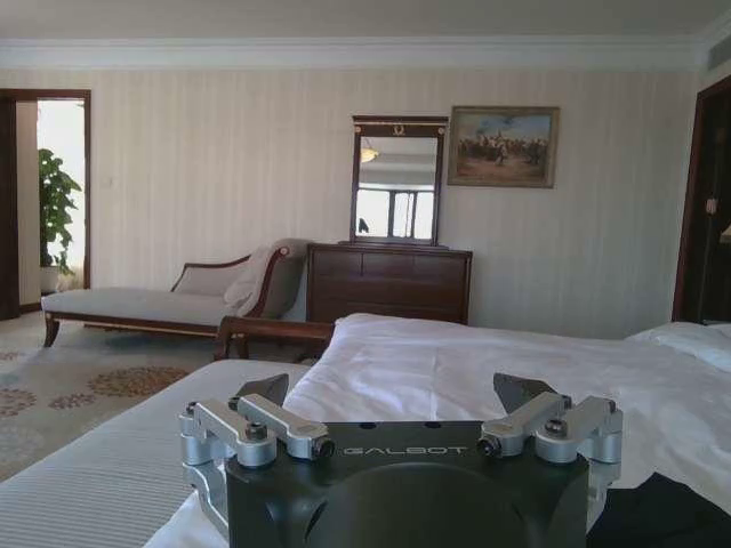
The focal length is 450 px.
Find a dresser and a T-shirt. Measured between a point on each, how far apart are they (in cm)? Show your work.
Dresser: at (390, 282), depth ≈ 314.0 cm
T-shirt: at (661, 514), depth ≈ 39.4 cm
Offset in the image plane ≈ 21.7 cm
Depth offset = 314.0 − 39.4 = 274.6 cm
Straight-line distance = √(offset in the image plane² + depth offset²) = √(21.7² + 274.6²) = 275.5 cm
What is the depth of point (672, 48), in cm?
323.2
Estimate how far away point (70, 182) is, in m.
4.288
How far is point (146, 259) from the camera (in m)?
3.888
